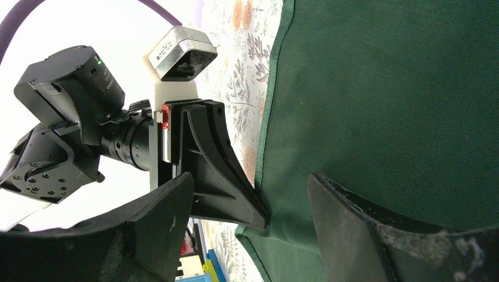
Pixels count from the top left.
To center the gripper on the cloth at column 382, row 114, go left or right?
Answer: Right
